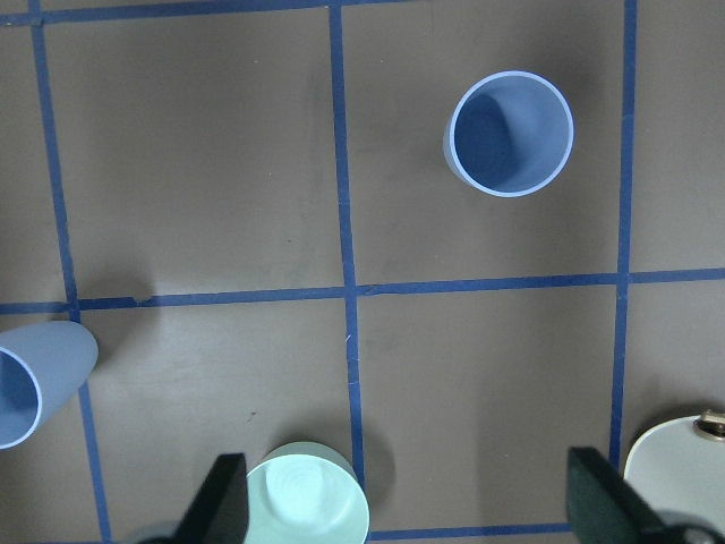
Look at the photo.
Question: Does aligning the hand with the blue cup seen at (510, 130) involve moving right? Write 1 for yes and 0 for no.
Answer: 1

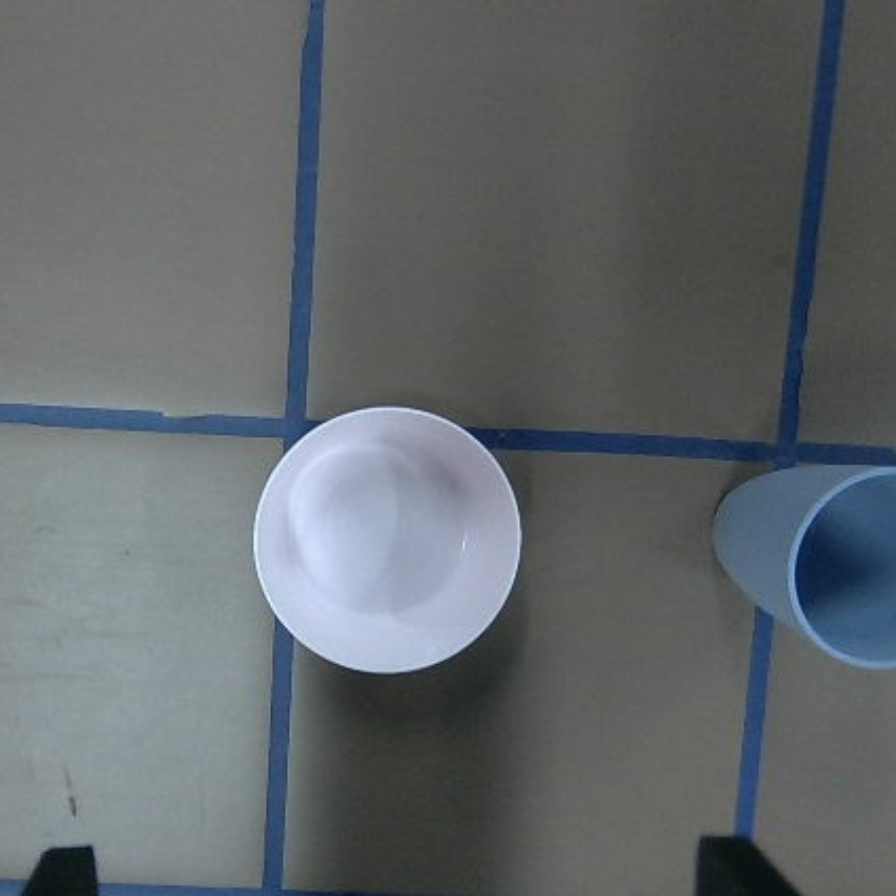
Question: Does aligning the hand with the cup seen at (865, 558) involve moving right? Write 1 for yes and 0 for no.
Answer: 1

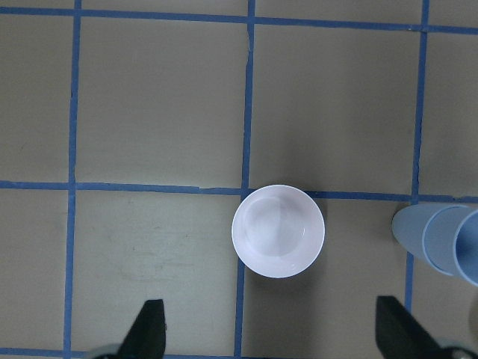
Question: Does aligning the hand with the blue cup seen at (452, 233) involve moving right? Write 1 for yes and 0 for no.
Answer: 1

